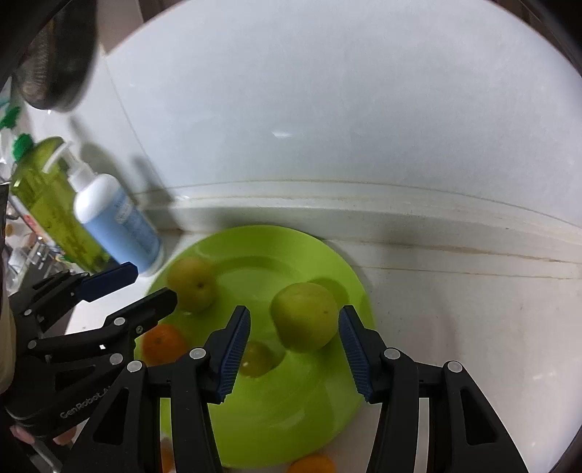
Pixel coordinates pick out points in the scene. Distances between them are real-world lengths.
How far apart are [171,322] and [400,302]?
214mm

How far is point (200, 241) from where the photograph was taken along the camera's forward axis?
227mm

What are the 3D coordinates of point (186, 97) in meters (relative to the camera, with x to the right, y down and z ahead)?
(-0.090, -0.127, 0.140)

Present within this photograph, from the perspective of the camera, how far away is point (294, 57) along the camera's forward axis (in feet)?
0.356

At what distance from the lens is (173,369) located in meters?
0.064

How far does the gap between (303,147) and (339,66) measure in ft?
0.244

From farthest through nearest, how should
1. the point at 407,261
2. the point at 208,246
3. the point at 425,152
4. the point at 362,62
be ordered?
the point at 208,246 > the point at 407,261 > the point at 425,152 > the point at 362,62

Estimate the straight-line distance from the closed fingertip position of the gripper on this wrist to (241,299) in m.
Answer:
0.085

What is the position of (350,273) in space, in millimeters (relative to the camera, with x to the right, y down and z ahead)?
(46, 19, 179)

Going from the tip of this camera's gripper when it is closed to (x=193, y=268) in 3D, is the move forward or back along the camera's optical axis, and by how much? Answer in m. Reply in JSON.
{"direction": "forward", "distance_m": 0.042}

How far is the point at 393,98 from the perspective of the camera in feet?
0.386

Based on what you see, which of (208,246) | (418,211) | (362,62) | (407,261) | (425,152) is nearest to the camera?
(362,62)

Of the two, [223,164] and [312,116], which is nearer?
[312,116]

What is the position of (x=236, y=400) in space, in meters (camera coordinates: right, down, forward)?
(-0.045, 0.117, 0.142)

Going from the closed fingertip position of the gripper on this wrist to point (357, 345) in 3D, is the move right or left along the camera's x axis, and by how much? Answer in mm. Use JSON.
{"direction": "right", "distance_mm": 25}

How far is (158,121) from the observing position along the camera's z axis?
0.159m

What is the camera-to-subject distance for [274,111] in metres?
0.146

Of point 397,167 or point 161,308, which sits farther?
point 397,167

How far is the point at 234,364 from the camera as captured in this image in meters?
0.082

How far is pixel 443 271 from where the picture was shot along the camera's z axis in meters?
0.188

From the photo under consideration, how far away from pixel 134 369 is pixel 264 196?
0.186m

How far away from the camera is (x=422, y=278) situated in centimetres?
18.8

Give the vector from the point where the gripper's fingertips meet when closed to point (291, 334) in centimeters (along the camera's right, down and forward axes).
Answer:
(-0.3, 1.7, 0.7)

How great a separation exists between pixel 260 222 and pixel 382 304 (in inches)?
5.68

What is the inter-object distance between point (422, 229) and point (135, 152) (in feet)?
1.048

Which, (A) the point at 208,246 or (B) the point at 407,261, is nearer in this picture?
(B) the point at 407,261

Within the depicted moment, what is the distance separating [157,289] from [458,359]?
0.292 meters
